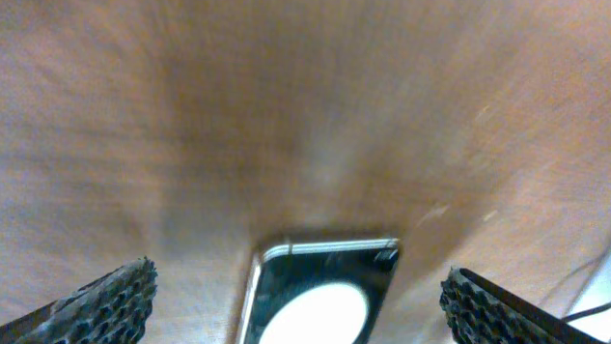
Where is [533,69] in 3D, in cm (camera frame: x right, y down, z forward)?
(10.9, -4.9, 14.8)

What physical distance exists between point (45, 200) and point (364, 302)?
13.0 centimetres

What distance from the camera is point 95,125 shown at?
0.269 feet

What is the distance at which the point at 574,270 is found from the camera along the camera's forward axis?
0.282 metres

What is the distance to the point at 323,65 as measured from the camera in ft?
0.336

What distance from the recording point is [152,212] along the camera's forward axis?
0.320ft

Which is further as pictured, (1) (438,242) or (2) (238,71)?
(1) (438,242)

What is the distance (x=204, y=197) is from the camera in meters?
0.103

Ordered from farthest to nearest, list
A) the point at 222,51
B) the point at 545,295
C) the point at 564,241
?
1. the point at 545,295
2. the point at 564,241
3. the point at 222,51

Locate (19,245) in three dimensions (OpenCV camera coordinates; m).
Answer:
(-0.079, 0.020, 0.085)

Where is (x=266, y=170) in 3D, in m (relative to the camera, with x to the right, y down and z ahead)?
(-0.013, -0.001, 0.109)

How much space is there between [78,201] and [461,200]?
0.165 meters

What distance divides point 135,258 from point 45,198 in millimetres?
31

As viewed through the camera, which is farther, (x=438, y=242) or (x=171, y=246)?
(x=438, y=242)

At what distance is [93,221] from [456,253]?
0.589 feet

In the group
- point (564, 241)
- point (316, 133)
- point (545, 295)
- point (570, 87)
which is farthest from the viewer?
point (545, 295)

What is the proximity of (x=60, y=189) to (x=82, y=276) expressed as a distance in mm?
30

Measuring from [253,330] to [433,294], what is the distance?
119 millimetres

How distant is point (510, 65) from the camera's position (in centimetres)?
14.0

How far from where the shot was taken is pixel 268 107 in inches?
3.95

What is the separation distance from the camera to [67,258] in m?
0.092

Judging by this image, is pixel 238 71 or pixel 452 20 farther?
pixel 452 20

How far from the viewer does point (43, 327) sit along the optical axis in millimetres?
58
